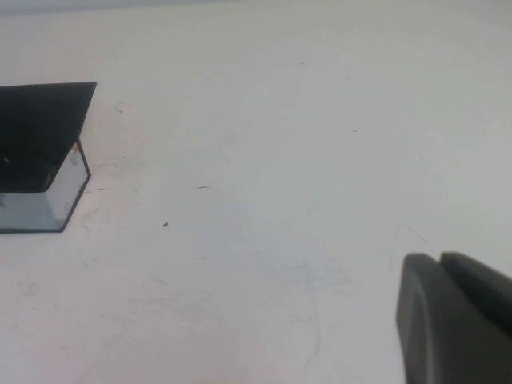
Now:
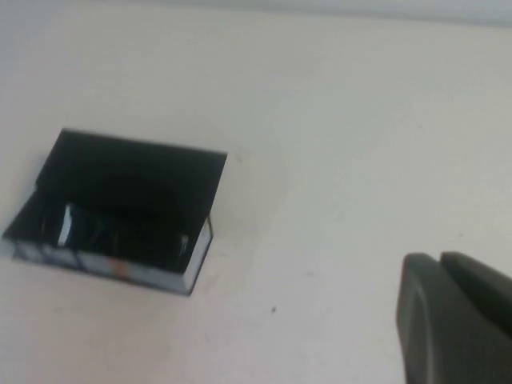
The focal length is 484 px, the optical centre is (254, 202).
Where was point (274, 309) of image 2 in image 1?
[165, 224]
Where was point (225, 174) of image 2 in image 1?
[104, 125]
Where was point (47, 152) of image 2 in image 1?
out of view
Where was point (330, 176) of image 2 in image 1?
[218, 110]
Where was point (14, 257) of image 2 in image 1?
out of view
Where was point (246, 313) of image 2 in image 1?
[132, 232]
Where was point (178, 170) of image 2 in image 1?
[40, 105]
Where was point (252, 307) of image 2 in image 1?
[139, 226]
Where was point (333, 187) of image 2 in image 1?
[222, 118]
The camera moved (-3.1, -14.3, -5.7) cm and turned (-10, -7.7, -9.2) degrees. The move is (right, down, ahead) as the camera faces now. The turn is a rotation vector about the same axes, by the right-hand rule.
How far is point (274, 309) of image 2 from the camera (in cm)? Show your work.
In image 1: (165, 224)
Lens distortion: small
Corrected for the turn = (165, 224) rotated by (10, 7.7, 9.2) degrees = (235, 130)
Disparity in y = 130 - 309 = -179 px
Pixels from centre = 130 - 202 = -72 px
Depth = (focal length · move down - pixels from centre · move ahead) / disparity = (484 · (-14.3) - (-72) · (-5.7)) / (-179) = (-6921.2 - 410.4) / (-179) = -7331.6 / (-179) = 41.0 cm
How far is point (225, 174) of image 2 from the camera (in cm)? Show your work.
In image 1: (104, 125)
Lens distortion: small
Corrected for the turn = (104, 125) rotated by (10, 7.7, 9.2) degrees = (188, 20)
Disparity in y = 20 - 174 = -154 px
Pixels from centre = 20 - 202 = -182 px
Depth = (focal length · move down - pixels from centre · move ahead) / disparity = (484 · (-14.3) - (-182) · (-5.7)) / (-154) = (-6921.2 - 1037.4) / (-154) = -7958.6 / (-154) = 51.7 cm
